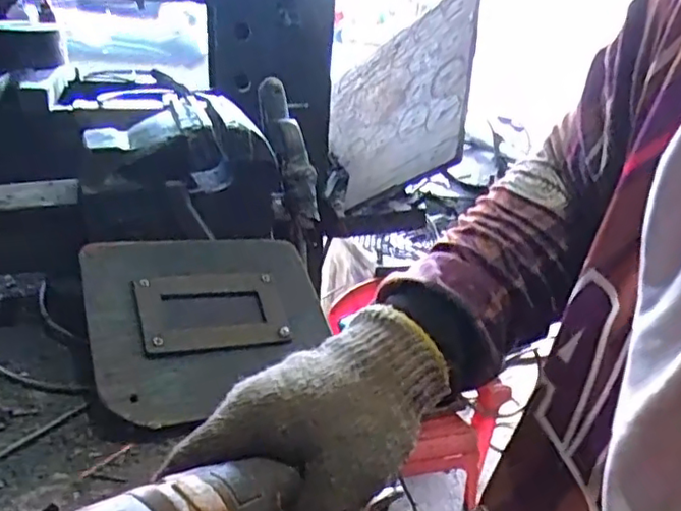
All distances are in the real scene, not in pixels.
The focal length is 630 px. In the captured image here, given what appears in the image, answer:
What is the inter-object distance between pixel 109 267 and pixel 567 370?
0.420 meters

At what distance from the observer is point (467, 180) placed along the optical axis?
1.475 m

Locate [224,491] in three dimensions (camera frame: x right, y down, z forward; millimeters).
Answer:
(-48, 97, 259)

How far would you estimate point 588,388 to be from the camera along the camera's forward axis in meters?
0.278

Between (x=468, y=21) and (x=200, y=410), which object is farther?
(x=468, y=21)

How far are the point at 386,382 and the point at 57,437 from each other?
0.324 m

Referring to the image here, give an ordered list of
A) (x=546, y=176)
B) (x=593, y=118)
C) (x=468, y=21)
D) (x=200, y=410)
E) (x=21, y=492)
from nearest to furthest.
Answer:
(x=593, y=118), (x=546, y=176), (x=21, y=492), (x=200, y=410), (x=468, y=21)

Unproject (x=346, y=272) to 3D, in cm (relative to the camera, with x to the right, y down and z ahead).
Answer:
(1.9, 5.3, 198.6)

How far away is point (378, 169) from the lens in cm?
125.2

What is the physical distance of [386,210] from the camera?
1.343 meters

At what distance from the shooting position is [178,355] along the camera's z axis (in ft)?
1.758

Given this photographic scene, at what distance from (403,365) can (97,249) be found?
0.370 m

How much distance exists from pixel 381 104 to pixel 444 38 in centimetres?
19.7

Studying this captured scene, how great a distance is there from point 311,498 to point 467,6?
1151mm

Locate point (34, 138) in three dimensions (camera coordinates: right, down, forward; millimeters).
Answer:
(-569, -217, 1171)

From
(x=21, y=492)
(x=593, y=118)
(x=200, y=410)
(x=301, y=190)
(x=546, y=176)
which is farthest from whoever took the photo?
(x=301, y=190)

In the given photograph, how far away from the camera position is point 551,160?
389 mm

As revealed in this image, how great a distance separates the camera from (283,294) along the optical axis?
2.039ft

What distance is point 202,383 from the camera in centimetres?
52.7

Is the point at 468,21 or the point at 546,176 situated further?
the point at 468,21

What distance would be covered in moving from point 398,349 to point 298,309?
0.300 m

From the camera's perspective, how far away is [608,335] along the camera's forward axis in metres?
0.264

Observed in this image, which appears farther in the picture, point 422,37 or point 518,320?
point 422,37
